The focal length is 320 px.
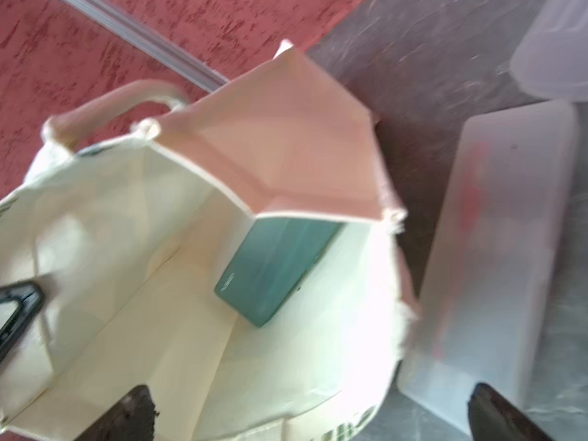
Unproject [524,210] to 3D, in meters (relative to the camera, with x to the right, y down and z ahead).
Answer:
(0.158, -0.006, 0.215)

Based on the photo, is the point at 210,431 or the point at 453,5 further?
the point at 453,5

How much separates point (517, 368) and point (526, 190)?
0.362ft

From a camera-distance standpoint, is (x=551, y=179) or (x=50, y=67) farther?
(x=50, y=67)

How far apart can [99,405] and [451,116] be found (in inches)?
14.44

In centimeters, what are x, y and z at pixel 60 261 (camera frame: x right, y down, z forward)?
(-16.6, 2.7, 23.5)

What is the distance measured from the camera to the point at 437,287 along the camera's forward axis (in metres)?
0.247

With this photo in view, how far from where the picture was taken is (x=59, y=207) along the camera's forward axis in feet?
0.733

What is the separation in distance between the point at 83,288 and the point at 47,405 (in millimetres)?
76

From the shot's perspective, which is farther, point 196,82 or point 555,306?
point 196,82

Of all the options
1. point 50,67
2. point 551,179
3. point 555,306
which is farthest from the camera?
point 50,67

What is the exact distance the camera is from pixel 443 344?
22.9 centimetres

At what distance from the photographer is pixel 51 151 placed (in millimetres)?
173

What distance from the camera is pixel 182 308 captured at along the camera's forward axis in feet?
1.143

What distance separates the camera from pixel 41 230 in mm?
223

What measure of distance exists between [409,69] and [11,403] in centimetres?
44.2

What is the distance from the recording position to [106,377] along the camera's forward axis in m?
0.263

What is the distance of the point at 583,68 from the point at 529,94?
0.106ft

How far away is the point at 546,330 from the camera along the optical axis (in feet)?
0.602

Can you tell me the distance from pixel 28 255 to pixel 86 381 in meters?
0.100

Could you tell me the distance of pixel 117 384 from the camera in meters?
0.264

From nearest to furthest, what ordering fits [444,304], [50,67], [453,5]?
[444,304] → [453,5] → [50,67]

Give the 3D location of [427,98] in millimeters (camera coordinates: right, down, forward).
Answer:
(136, -115, 324)
